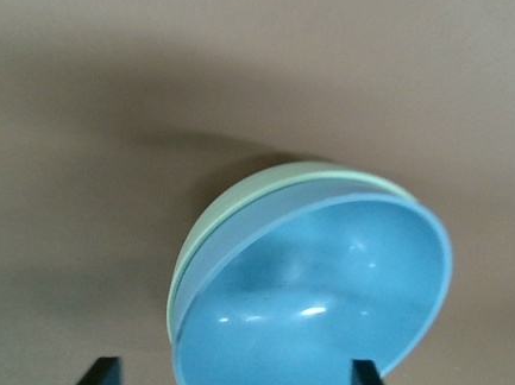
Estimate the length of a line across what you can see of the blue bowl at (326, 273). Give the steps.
True size ≈ 14.4 cm
Edge pixels: (177, 380), (430, 213)
Size in pixels = √((430 − 177)² + (380 − 213)²) = 303 px
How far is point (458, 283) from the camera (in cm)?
30.6
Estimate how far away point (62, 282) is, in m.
0.232
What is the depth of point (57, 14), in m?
0.178
